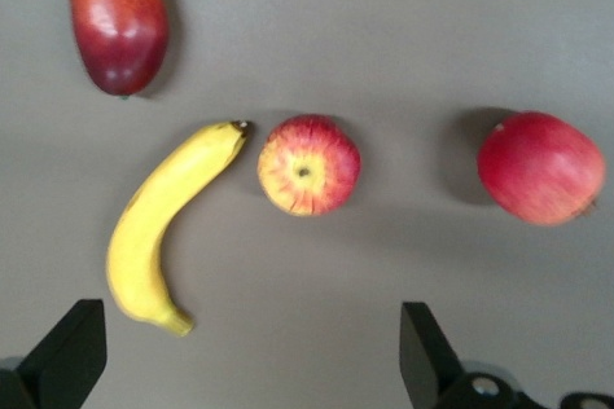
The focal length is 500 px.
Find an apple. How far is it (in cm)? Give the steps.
Position in the image: (310, 159)
Endpoints: (274, 130), (341, 203)
Size in the image = √((341 - 274)² + (203 - 130)²) = 99 px
Real size ≈ 6.9 cm
Distance = focal length × real size / size in the image = 500 × 6.9 / 99 = 34.8 cm
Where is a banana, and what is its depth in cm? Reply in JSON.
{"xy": [137, 282], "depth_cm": 39.8}
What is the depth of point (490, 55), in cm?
38.0
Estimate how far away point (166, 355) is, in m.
0.45
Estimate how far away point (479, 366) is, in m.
0.43
